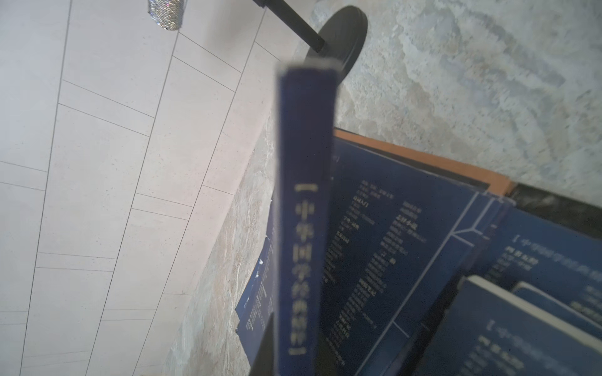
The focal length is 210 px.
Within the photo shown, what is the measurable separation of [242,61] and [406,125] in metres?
0.370

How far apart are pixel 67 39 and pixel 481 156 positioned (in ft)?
1.778

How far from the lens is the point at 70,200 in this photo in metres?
0.401

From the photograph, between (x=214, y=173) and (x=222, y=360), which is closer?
(x=222, y=360)

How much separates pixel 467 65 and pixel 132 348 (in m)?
0.876

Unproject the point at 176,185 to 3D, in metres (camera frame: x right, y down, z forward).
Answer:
(-0.261, -0.020, 0.470)

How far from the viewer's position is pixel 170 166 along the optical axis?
44.9 cm

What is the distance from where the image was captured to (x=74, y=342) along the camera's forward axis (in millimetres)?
512

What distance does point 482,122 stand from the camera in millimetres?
145

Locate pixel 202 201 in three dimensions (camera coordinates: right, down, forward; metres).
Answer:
(-0.219, 0.013, 0.508)

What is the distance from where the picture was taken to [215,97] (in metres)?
0.433

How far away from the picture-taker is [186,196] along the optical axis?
488 millimetres

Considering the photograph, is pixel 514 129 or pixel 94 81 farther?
pixel 94 81

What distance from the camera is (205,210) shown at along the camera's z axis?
520 mm

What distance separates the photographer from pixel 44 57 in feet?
1.045

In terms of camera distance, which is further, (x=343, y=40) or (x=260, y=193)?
(x=260, y=193)

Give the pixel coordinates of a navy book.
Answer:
(302, 195)
